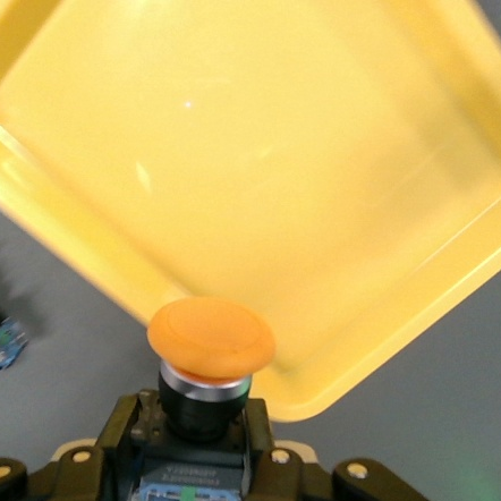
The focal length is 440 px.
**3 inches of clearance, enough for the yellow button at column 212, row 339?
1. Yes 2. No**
1.

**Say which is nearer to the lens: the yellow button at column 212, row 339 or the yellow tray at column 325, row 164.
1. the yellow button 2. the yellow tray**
1.

